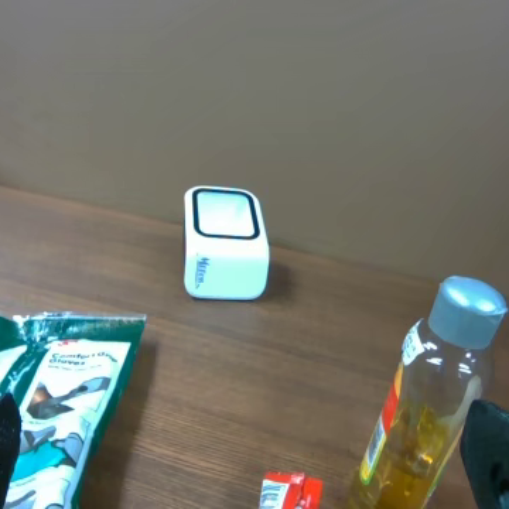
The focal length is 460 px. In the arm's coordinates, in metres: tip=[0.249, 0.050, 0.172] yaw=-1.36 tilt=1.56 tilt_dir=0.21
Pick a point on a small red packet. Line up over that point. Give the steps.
Small red packet: at (291, 489)
Where the gripper would land: below the picture
Offset right in the picture ≈ 0.049 m
Offset up in the picture ≈ 0.099 m
Picture right, in the arm's axes = (cos(yaw), sin(yaw)) = (cos(-1.36), sin(-1.36)) = (0.209, -0.978)
Picture up, in the arm's axes = (-sin(yaw), cos(yaw)) = (0.978, 0.209)
Move = offset right · picture right + offset up · picture up = 0.049 · (0.209, -0.978) + 0.099 · (0.978, 0.209) = (0.107, -0.027) m
Goal = tip + move = (0.249, 0.050) + (0.107, -0.027) = (0.356, 0.023) m
Distance to move = √(0.107² + (-0.027)²) = 0.110 m
Lined up to begin with (within 0.02 m)? 0.110 ≥ 0.02, so no
